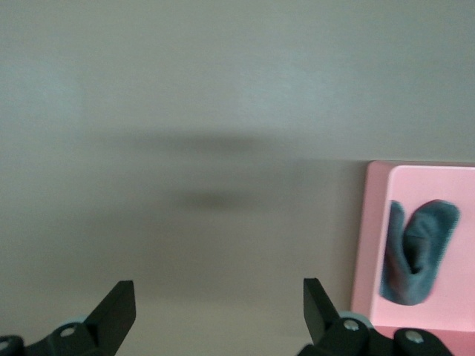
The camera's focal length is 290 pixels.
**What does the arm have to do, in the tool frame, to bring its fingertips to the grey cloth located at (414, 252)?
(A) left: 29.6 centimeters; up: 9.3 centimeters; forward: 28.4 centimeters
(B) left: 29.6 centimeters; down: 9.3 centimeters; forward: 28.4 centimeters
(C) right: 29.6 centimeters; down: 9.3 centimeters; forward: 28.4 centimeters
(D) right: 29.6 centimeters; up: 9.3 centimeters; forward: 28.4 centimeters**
C

